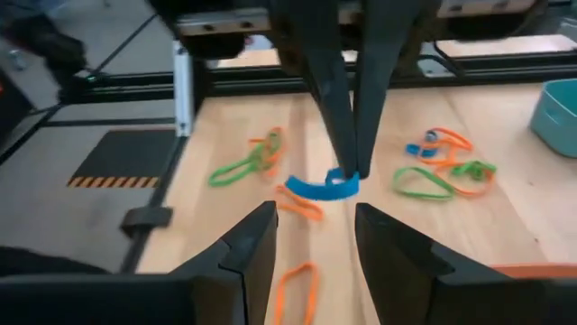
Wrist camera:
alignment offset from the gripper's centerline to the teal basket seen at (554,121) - 13.1 inches to the right and 1.0 inches down
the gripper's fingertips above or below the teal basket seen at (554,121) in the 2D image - below
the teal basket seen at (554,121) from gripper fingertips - 17.0 inches
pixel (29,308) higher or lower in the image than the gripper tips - lower
